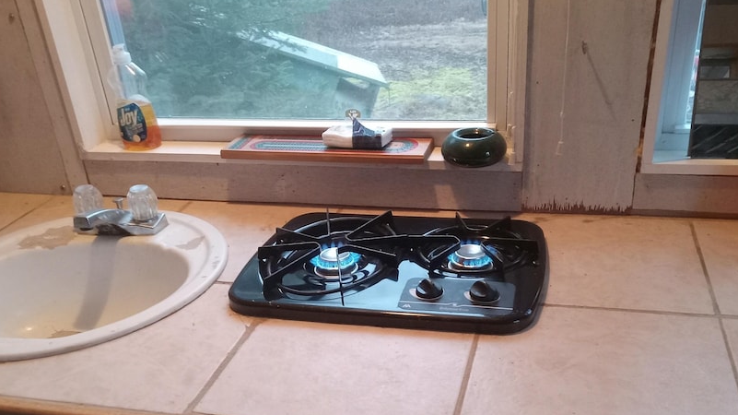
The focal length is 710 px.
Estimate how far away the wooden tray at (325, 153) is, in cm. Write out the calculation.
Opposite edges: (224, 146), (432, 150)
Physical span ≈ 36.3 cm
Apparent span = √((432 - 224)² + (150 - 146)²) = 208 px
Distance from the camera = focal length × physical span / apparent span = 710 × 36.3 / 208 = 123.9 cm
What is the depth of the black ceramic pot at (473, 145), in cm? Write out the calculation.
Opposite edges: (440, 147), (507, 147)
Physical span ≈ 10.3 cm
Apparent span = 507 - 440 = 67 px
Distance from the camera = focal length × physical span / apparent span = 710 × 10.3 / 67 = 109.1 cm
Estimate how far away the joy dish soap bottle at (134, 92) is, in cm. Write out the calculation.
Opposite edges: (118, 44), (144, 150)
Physical span ≈ 20.5 cm
Apparent span = √((144 - 118)² + (150 - 44)²) = 109 px
Distance from the camera = focal length × physical span / apparent span = 710 × 20.5 / 109 = 133.5 cm
